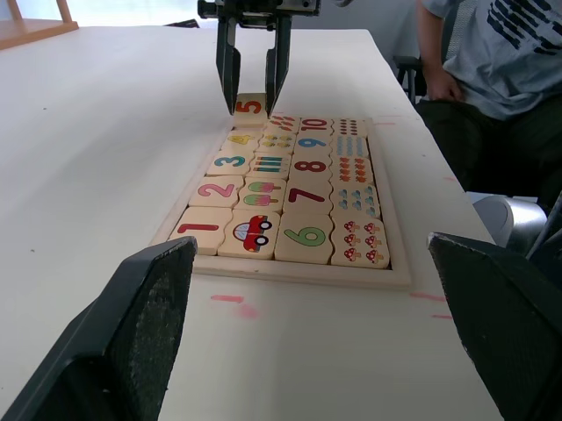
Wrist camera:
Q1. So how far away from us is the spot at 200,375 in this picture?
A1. 4.9 inches

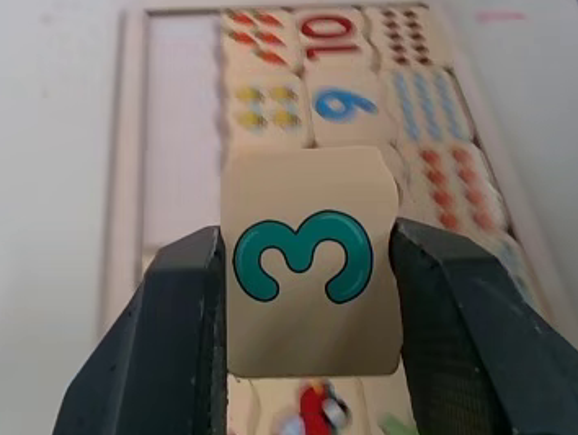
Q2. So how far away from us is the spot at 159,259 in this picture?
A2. 3.5 inches

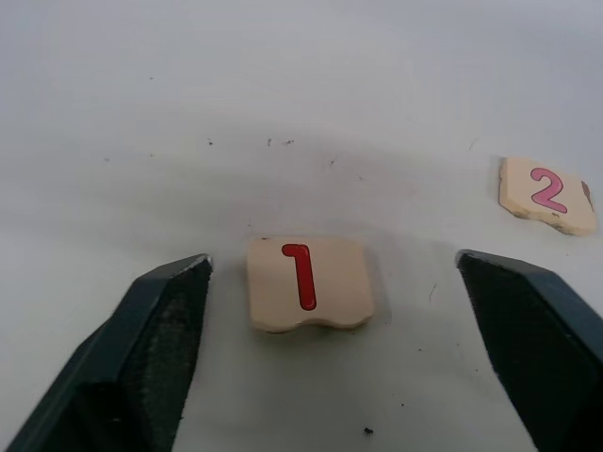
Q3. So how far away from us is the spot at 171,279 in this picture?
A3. 2.9 inches

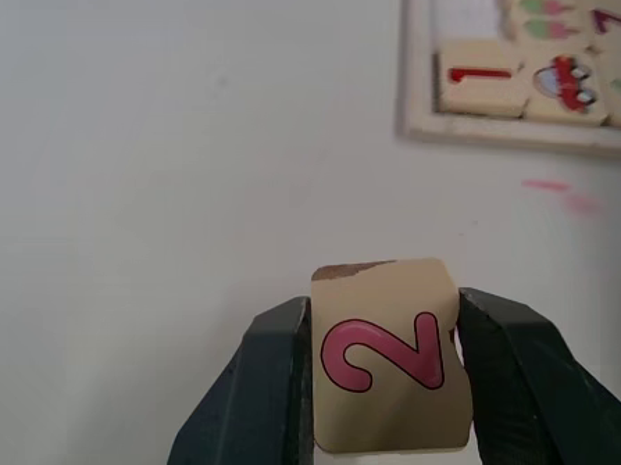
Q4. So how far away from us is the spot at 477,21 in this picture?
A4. 8.1 inches

